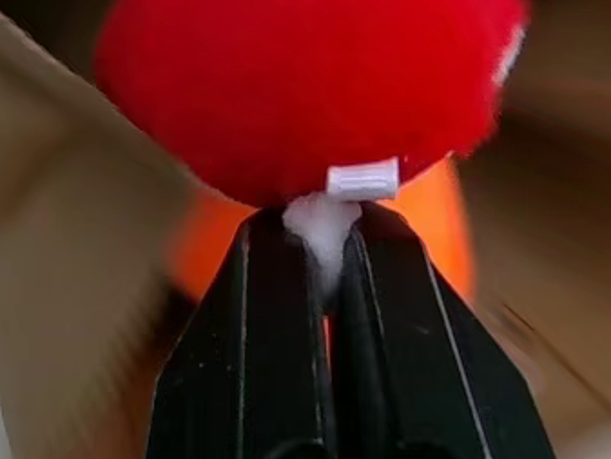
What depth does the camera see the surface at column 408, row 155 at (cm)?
8.7 centimetres.
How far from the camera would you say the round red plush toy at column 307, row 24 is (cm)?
8.2 centimetres.
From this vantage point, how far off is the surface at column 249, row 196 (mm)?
89 millimetres.
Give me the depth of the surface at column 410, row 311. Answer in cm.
7.0 centimetres.
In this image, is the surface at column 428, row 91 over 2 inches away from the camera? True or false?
True.
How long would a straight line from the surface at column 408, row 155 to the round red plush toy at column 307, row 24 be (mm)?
20 millimetres.
